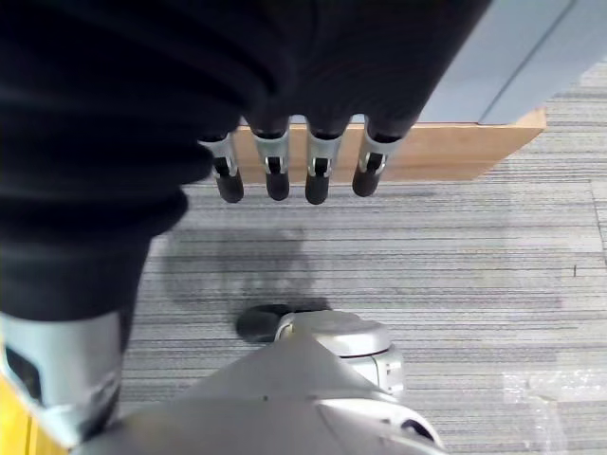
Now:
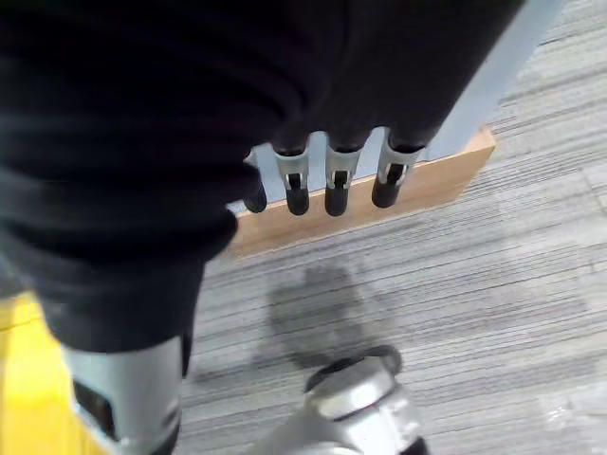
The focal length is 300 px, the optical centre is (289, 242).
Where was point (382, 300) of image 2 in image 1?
[379, 259]
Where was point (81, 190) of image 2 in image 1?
on the gripper
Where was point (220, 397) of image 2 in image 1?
[202, 320]
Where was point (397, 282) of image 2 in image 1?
[400, 247]
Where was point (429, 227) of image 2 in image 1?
[442, 199]
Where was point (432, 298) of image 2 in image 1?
[429, 268]
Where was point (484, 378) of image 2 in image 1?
[457, 348]
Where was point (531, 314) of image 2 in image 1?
[513, 300]
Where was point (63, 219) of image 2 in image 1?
on the gripper
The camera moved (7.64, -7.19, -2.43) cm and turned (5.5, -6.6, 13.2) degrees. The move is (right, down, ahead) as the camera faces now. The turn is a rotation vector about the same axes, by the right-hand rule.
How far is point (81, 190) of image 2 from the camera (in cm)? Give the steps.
Same point in image 1: it moves with the camera, so can't triangulate
Estimated depth ≈ 4.9 cm
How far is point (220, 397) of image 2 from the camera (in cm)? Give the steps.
Same point in image 1: (202, 320)
Lens distortion: small
With the camera's turn undone = (202, 320) rotated by (-5.5, 6.6, -13.2) degrees = (259, 363)
Disparity in x = 259 - 220 = 39 px
Pixels from centre = 259 - 289 = -30 px
Depth = (focal length · move right - pixels from centre · move ahead) / disparity = (300 · 7.64 - (-30) · (-2.43)) / 39 = (2292 - 72.9) / 39 = 2219.1 / 39 = 56.9 cm
